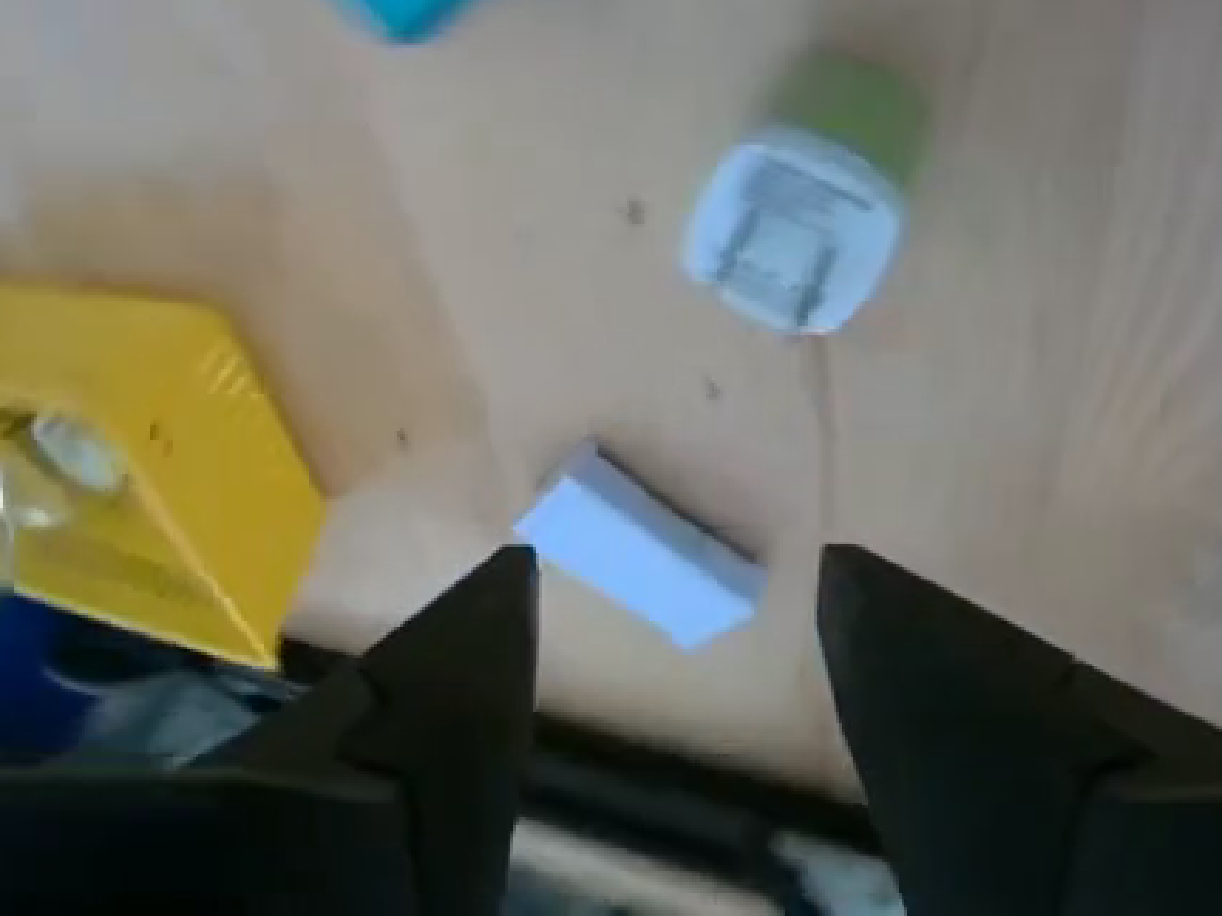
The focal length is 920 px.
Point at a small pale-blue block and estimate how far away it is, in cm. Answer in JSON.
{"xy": [642, 551], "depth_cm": 25.6}
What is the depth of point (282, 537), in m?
0.310
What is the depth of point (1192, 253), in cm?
15.5
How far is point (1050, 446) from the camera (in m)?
0.195
